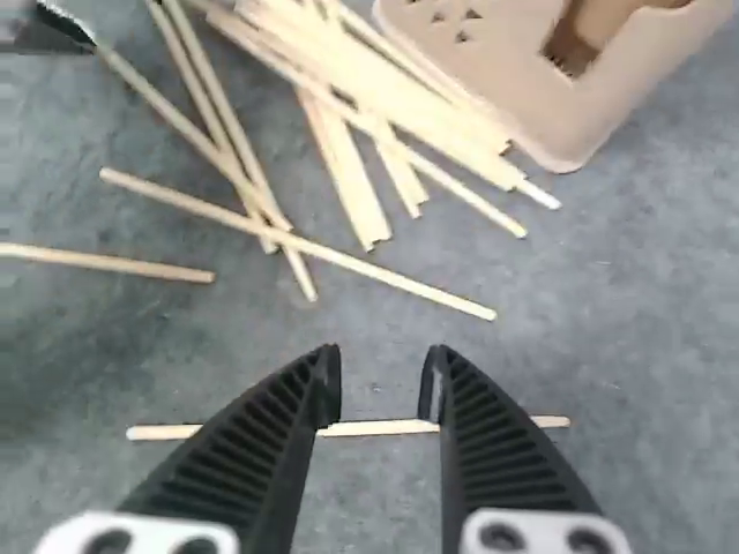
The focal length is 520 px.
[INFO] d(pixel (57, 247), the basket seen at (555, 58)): 24 cm.
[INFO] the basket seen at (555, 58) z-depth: 23 cm.
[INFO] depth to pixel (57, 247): 24 cm.
